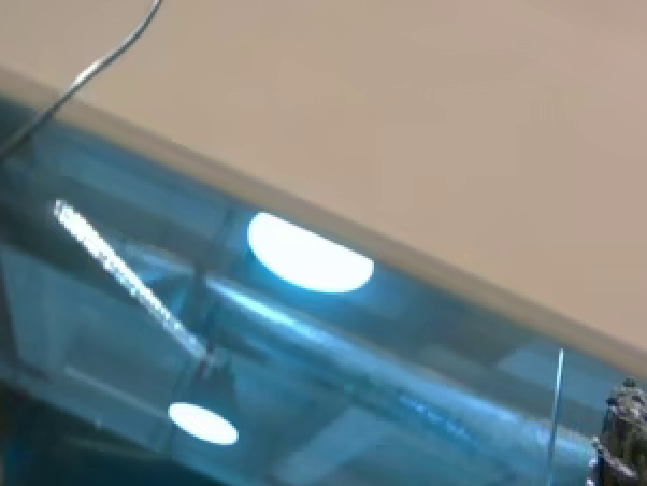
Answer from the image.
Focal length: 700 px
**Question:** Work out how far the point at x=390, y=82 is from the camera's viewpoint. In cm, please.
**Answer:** It's about 133.9 cm away.

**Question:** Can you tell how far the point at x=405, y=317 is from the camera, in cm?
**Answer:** Roughly 150.4 cm.

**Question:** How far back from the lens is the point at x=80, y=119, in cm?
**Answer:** It's 122.6 cm away.

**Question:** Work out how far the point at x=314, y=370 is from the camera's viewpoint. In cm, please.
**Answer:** Estimated at 179.1 cm.

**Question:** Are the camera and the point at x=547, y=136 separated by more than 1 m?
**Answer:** Yes

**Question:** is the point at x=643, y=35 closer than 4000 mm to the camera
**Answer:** Yes

